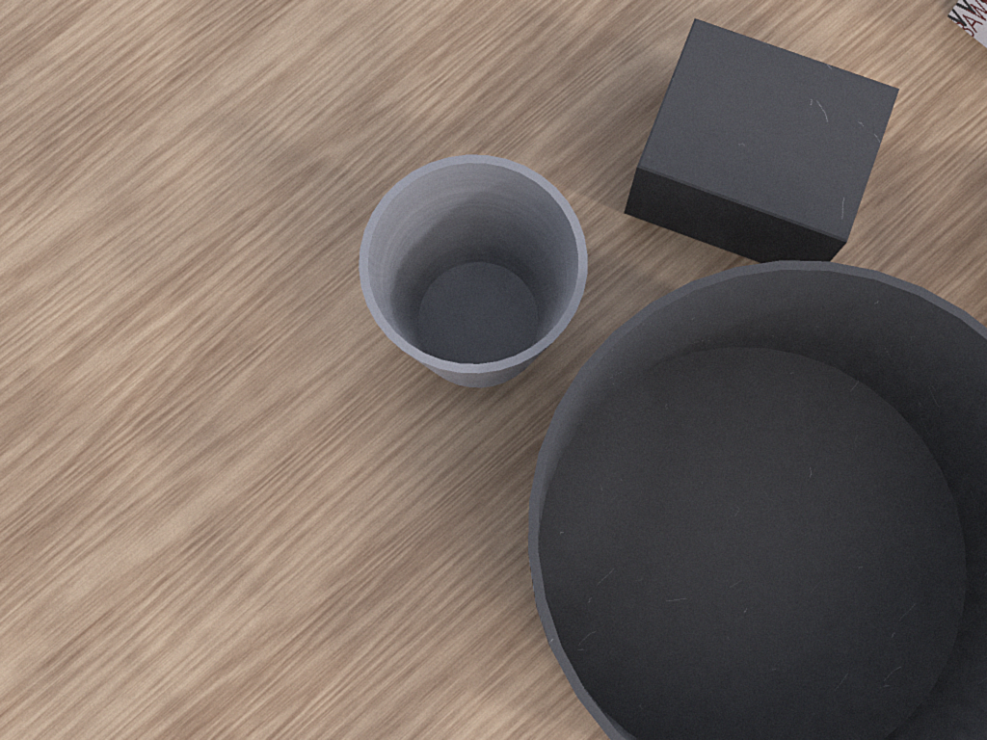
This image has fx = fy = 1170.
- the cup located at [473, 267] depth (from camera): 46 cm
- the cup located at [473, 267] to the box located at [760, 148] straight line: 12 cm
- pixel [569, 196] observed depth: 47 cm
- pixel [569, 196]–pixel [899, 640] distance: 21 cm
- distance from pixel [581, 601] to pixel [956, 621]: 14 cm
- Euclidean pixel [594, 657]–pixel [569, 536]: 4 cm
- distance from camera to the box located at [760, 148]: 42 cm
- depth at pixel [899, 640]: 43 cm
